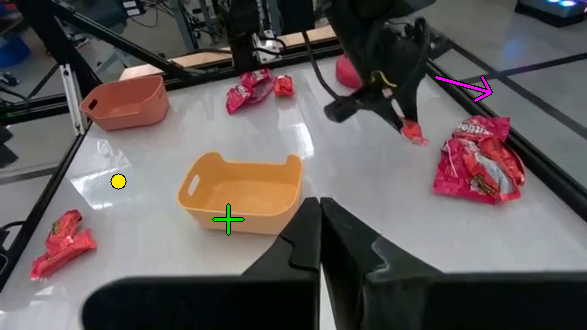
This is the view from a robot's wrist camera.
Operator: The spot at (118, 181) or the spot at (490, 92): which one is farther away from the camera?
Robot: the spot at (490, 92)
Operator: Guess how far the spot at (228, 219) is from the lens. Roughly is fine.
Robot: 36 centimeters
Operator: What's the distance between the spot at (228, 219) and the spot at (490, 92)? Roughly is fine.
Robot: 216 centimeters
